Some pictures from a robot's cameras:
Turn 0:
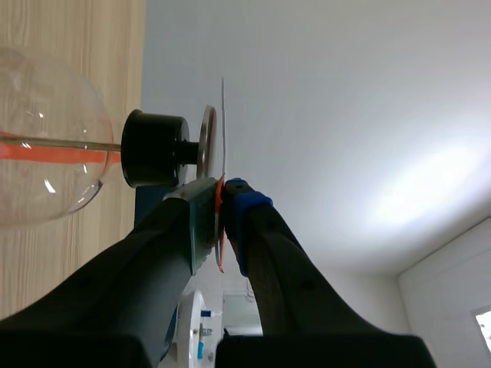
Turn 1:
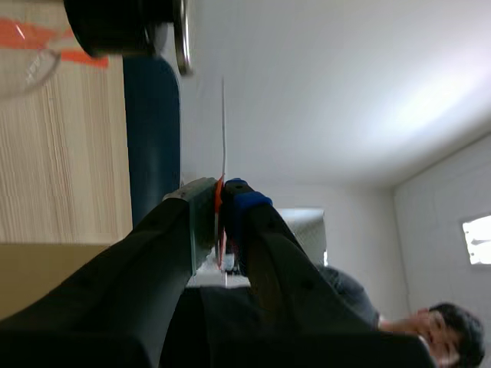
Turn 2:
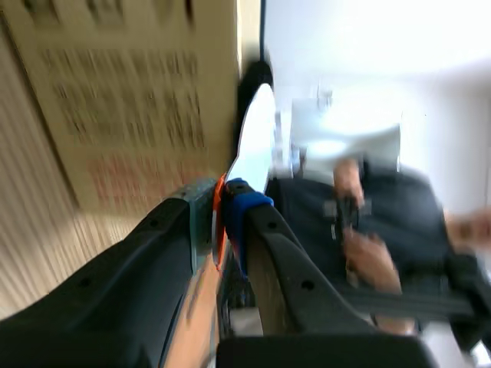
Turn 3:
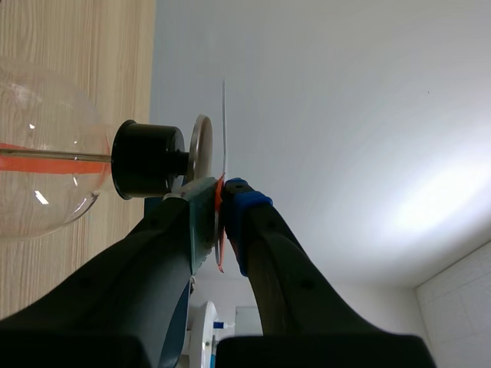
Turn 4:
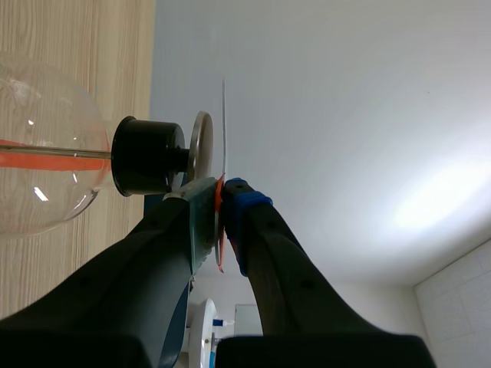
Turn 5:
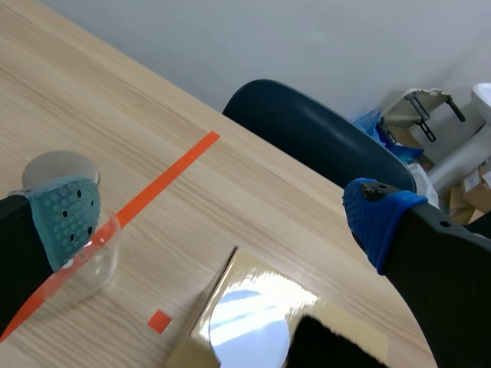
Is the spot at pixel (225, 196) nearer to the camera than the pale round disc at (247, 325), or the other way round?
pale round disc at (247, 325)
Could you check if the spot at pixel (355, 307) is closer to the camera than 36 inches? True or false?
True.
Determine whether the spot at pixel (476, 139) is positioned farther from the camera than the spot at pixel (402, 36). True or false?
True.
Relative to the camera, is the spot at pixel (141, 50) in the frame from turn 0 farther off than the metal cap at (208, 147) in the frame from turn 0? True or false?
True.
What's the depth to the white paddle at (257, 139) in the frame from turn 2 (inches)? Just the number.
6.2
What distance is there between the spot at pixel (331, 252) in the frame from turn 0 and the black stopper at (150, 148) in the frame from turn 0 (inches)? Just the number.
92.4
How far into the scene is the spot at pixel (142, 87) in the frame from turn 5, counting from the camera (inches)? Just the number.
22.7
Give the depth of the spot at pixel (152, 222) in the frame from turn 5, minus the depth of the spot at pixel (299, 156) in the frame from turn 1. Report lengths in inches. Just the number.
-71.0
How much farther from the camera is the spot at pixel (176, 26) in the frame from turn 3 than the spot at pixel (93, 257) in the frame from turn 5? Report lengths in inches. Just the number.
24.1
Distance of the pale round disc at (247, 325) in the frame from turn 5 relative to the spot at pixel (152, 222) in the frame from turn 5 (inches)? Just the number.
8.1
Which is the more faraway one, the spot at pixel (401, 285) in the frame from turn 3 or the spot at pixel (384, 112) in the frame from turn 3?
spot at pixel (401, 285) in the frame from turn 3
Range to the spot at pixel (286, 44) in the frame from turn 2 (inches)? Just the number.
80.3
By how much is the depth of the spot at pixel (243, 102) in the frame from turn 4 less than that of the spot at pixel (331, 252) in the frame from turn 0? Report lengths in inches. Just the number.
45.2
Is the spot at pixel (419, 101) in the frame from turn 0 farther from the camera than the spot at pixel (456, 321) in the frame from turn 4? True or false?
False.
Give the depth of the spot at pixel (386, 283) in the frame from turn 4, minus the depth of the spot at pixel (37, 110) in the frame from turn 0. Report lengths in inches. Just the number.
90.7
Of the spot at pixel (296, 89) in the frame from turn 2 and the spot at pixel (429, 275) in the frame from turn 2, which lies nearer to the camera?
spot at pixel (429, 275) in the frame from turn 2
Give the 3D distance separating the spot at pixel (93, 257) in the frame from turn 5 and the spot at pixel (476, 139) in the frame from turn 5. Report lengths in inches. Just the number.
86.0
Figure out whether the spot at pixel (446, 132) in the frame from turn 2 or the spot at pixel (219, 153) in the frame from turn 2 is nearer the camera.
spot at pixel (219, 153) in the frame from turn 2
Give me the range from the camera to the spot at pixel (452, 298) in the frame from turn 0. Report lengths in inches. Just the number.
81.0
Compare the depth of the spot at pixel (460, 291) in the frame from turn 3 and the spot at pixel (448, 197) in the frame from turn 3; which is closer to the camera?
spot at pixel (448, 197) in the frame from turn 3
